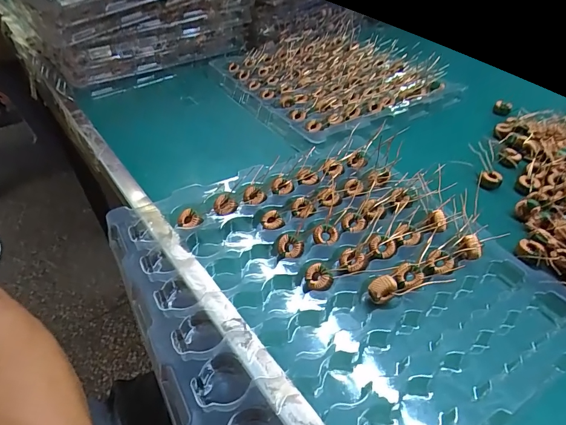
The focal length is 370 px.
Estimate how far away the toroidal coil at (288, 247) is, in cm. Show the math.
Edges: (276, 246), (304, 246)
Real span ~ 2.3 cm
Apparent span = 304 - 276 = 28 px
Distance = focal length * real span / apparent span = 370 * 2.3 / 28 = 30.4 cm
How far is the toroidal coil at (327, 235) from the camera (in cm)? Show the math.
Edges: (312, 234), (338, 234)
Real span ~ 2.3 cm
Apparent span = 338 - 312 = 26 px
Distance = focal length * real span / apparent span = 370 * 2.3 / 26 = 32.7 cm
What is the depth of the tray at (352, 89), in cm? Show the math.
Edges: (232, 97), (446, 66)
Real span ~ 34.7 cm
Apparent span = sqrt((446 - 232)**2 + (97 - 66)**2) = 216 px
Distance = focal length * real span / apparent span = 370 * 34.7 / 216 = 59.4 cm
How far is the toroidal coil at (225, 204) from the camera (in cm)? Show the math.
Edges: (213, 204), (238, 204)
Real span ~ 2.3 cm
Apparent span = 238 - 213 = 25 px
Distance = focal length * real span / apparent span = 370 * 2.3 / 25 = 34.0 cm
